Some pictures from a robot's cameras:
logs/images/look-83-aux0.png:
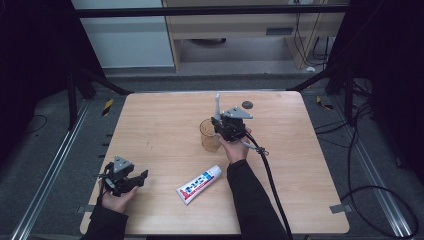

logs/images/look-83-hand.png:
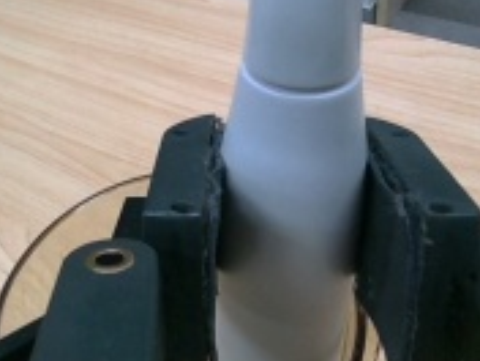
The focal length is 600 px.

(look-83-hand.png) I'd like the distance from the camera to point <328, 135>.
8.4 cm
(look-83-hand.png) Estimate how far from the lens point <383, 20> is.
137.4 cm
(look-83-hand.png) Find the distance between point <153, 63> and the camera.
36.6 cm
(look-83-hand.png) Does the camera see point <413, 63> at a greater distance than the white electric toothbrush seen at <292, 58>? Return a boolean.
true
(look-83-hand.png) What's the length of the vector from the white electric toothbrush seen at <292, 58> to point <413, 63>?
28.9 cm
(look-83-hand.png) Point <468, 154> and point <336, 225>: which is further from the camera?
point <468, 154>
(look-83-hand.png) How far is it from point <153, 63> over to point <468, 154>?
19.1 cm
